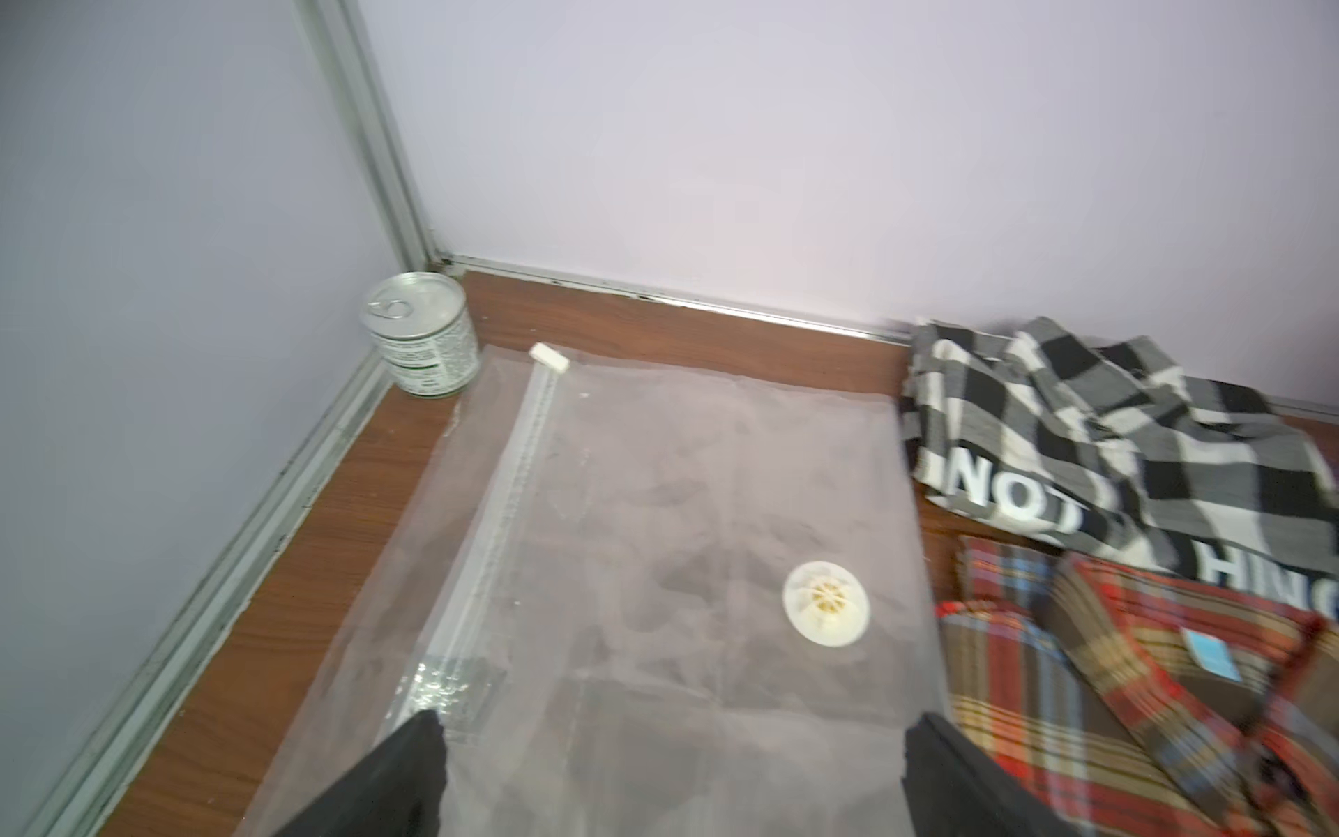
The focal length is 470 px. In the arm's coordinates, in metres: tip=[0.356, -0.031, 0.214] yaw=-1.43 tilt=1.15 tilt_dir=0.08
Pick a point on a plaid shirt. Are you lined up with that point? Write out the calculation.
Plaid shirt: at (1151, 745)
Where the gripper would land if it went straight down: (625, 796)
Offset right in the picture ≈ 0.284 m
Offset up in the picture ≈ 0.018 m
Picture right, in the arm's axes = (cos(yaw), sin(yaw)) = (cos(-1.43), sin(-1.43)) = (0.140, -0.990)
Picture up, in the arm's axes = (-sin(yaw), cos(yaw)) = (0.990, 0.140)
Move = offset right · picture right + offset up · picture up = 0.284 · (0.140, -0.990) + 0.018 · (0.990, 0.140) = (0.058, -0.279) m
New position = tip + move = (0.356, -0.031) + (0.058, -0.279) = (0.414, -0.310) m
Distance to move = √(0.058² + (-0.279)²) = 0.285 m
Lined up (within 0.02 m)? 0.285 ≥ 0.02, so no
